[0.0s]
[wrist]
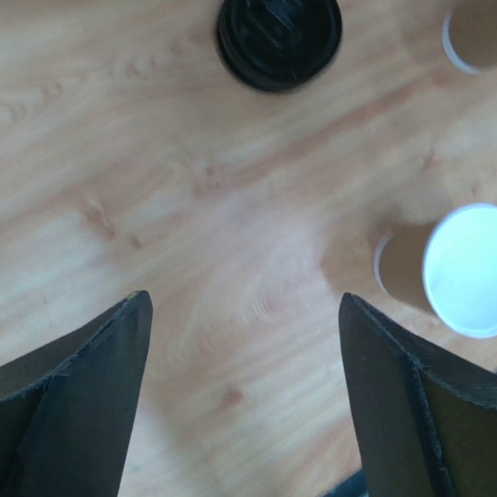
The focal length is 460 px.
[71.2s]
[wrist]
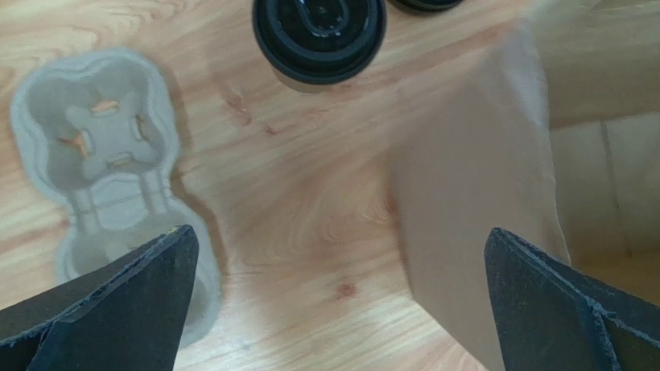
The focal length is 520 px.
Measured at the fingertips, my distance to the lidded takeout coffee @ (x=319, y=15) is 0.219m.
